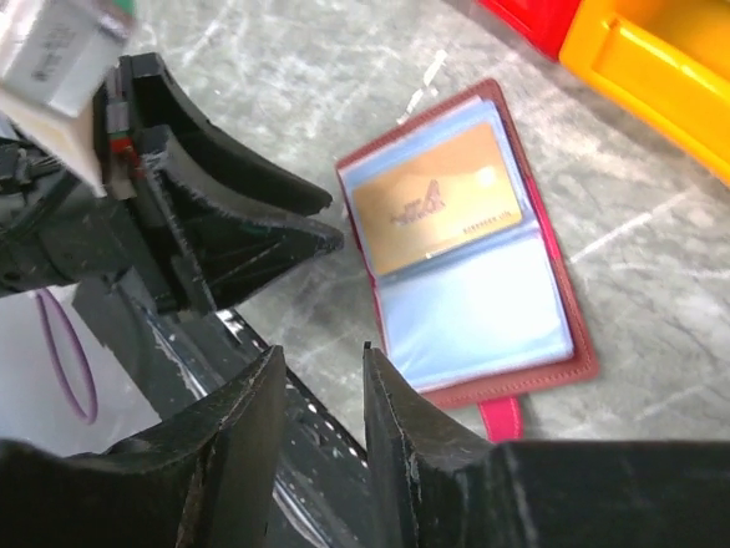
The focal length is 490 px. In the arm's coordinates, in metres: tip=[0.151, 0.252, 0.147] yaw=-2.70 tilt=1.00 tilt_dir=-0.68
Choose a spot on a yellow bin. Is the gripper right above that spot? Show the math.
Yellow bin: pixel (657, 55)
Where the gripper would land: (475, 329)
Gap right in the image ≈ 0.082 m
Gap up in the image ≈ 0.106 m
Image right, in the arm's axes = (cos(yaw), sin(yaw)) = (cos(-2.70), sin(-2.70)) = (-0.904, -0.427)
Image up, in the arm's axes = (-sin(yaw), cos(yaw)) = (0.427, -0.904)
Move = gap right × image right + gap up × image up = 0.082 × (-0.904, -0.427) + 0.106 × (0.427, -0.904) = (-0.029, -0.131) m
Target = tip + move = (0.151, 0.252) + (-0.029, -0.131) = (0.122, 0.121) m
Length of the move = √((-0.029)² + (-0.131)²) = 0.134 m
Lined up (within 0.02 m)? 0.134 ≥ 0.02, so no
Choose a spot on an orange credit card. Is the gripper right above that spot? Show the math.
Orange credit card: pixel (449, 196)
Where the gripper would land: (475, 329)
Gap right in the image ≈ -0.012 m
Gap up in the image ≈ 0.070 m
Image right, in the arm's axes = (cos(yaw), sin(yaw)) = (cos(-2.70), sin(-2.70)) = (-0.904, -0.427)
Image up, in the arm's axes = (-sin(yaw), cos(yaw)) = (0.427, -0.904)
Move = gap right × image right + gap up × image up = -0.012 × (-0.904, -0.427) + 0.070 × (0.427, -0.904) = (0.041, -0.058) m
Target = tip + move = (0.151, 0.252) + (0.041, -0.058) = (0.192, 0.194) m
Length of the move = √(0.041² + (-0.058)²) = 0.071 m
Lined up (within 0.02 m)? 0.071 ≥ 0.02, so no
